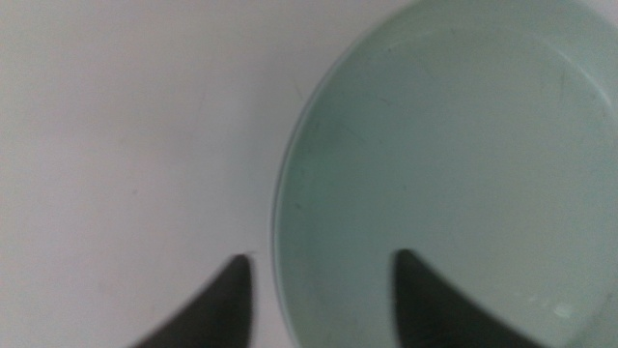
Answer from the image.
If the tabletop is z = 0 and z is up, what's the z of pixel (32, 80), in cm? Around 0.0 cm
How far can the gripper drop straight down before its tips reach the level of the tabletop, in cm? Around 6.0 cm
